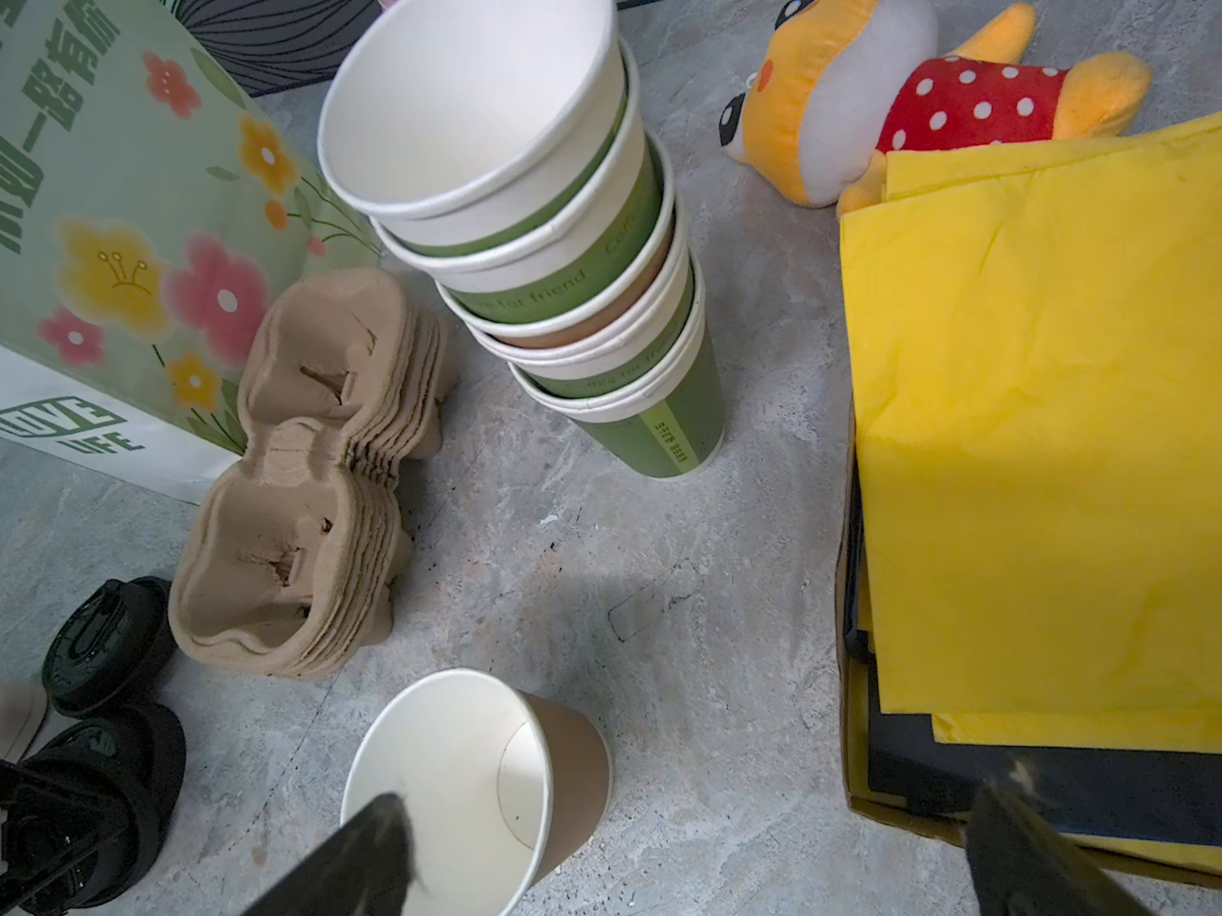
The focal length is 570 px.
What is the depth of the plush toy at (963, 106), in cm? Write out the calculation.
Physical size: about 21.3 cm
Opposite edges: (726, 106), (1139, 106)
Apparent size = 1139 - 726 = 413 px
Distance = focal length * physical size / apparent size = 570 * 21.3 / 413 = 29.4 cm
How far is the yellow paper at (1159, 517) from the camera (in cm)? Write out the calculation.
Physical size: about 21.4 cm
Opposite edges: (1159, 139), (1159, 745)
Apparent size = 745 - 139 = 606 px
Distance = focal length * physical size / apparent size = 570 * 21.4 / 606 = 20.1 cm
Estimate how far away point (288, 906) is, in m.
0.07
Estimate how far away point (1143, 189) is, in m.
0.22
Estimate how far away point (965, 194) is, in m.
0.23
